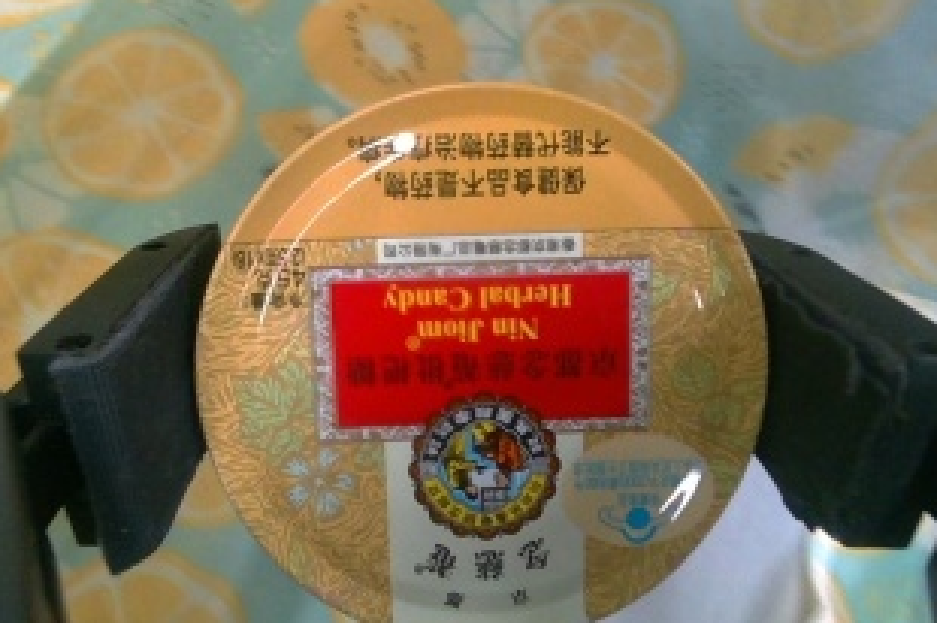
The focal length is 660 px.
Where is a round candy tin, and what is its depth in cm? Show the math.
Location: (479, 364)
Opposite edges: (197, 364), (766, 364)
Apparent size = 766 − 197 = 569 px
Actual size ≈ 6.8 cm
Distance = focal length × actual size ÷ apparent size = 660 × 6.8 ÷ 569 = 7.9 cm
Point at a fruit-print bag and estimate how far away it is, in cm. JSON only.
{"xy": [128, 110], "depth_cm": 17.1}
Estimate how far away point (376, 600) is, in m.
0.077
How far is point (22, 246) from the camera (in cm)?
15.6
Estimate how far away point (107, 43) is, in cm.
17.7
